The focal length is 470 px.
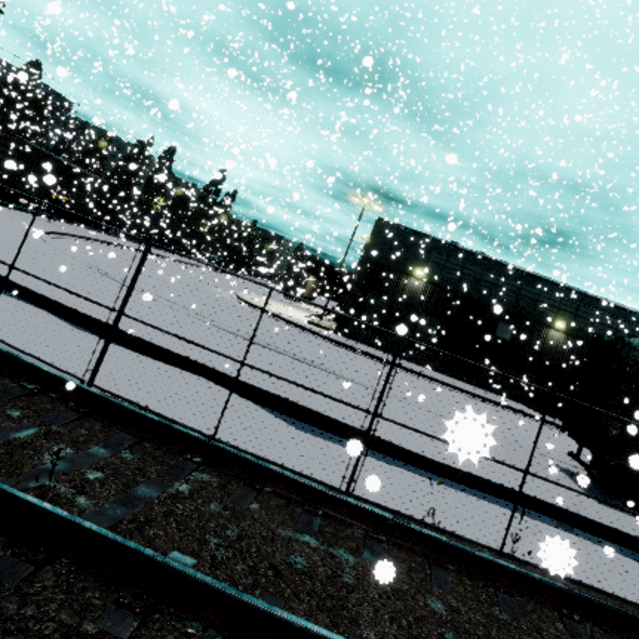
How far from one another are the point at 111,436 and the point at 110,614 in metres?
2.57

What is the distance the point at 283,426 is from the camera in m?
8.30

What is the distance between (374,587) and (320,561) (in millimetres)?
494

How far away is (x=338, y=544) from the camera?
4720 mm

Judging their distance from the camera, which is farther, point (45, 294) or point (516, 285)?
point (516, 285)

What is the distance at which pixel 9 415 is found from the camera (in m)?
5.15

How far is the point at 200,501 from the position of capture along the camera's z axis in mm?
4702

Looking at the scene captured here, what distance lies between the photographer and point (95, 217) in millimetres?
48571

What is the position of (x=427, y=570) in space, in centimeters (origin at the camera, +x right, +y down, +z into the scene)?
(108, 237, 478)

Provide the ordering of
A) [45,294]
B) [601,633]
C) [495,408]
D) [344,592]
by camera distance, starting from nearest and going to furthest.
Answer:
[344,592], [601,633], [45,294], [495,408]

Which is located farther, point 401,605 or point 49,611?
point 401,605

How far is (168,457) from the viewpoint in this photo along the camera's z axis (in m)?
5.35

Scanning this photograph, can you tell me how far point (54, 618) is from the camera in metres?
2.97

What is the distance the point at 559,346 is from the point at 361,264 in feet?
44.6

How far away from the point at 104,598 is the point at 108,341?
13.9ft

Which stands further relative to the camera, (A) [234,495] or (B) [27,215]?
(B) [27,215]

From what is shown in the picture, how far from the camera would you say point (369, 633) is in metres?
3.64

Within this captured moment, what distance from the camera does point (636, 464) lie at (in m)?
3.54

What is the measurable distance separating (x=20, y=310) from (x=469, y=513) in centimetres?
876

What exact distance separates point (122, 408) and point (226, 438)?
64.0 inches

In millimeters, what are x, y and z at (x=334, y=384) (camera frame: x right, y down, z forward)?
(477, 1630, 12676)

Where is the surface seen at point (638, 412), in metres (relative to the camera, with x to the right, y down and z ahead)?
(6.48, 1.89, 9.12)

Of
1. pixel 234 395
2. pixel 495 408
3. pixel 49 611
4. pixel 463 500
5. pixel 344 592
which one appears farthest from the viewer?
pixel 495 408
